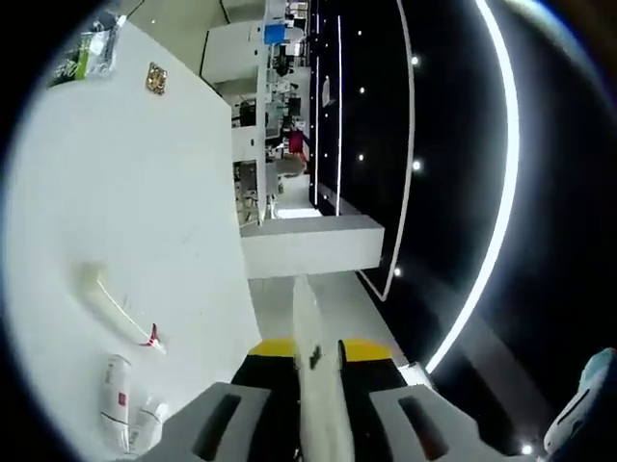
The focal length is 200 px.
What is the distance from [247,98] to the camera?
2.388m

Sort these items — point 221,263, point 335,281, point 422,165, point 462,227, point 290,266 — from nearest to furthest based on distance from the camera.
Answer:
point 221,263, point 462,227, point 422,165, point 290,266, point 335,281

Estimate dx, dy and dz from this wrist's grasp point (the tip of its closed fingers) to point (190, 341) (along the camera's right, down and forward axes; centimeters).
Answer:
(-27.1, 16.0, 21.4)

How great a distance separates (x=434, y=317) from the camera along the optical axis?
215.3 cm

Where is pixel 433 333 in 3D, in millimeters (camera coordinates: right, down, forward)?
(1496, 1164, 2141)

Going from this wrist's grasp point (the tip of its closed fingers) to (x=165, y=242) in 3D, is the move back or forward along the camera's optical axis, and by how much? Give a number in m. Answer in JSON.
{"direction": "forward", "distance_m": 0.178}

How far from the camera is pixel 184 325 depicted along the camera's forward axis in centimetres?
33.2

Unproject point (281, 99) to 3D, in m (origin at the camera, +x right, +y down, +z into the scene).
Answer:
(-0.896, -3.622, 4.125)

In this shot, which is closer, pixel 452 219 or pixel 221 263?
pixel 221 263

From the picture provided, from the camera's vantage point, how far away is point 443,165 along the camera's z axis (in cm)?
186.0

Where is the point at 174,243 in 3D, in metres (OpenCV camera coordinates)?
(-0.289, 0.001, 0.339)

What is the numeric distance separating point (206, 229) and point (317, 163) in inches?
237.54

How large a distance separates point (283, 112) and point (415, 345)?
18.846 feet

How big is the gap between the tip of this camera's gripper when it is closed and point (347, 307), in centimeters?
335.7

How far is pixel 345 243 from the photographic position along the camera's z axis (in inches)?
115.10

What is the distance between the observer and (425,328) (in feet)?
7.560

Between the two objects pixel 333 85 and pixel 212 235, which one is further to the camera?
pixel 333 85

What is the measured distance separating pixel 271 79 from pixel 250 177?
2.438m

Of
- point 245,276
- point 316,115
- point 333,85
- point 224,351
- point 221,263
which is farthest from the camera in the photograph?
point 316,115

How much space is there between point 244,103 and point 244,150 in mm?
1334

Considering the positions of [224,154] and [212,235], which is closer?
[212,235]

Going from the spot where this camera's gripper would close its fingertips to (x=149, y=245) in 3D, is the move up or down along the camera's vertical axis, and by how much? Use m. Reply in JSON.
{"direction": "up", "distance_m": 0.047}

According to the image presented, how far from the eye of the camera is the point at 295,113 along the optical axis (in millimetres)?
4564

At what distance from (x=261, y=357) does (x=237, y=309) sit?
2.754ft

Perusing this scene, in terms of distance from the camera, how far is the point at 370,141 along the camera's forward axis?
11.033ft

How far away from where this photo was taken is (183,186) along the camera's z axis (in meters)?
0.380

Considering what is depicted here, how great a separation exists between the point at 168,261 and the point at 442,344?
2.377m
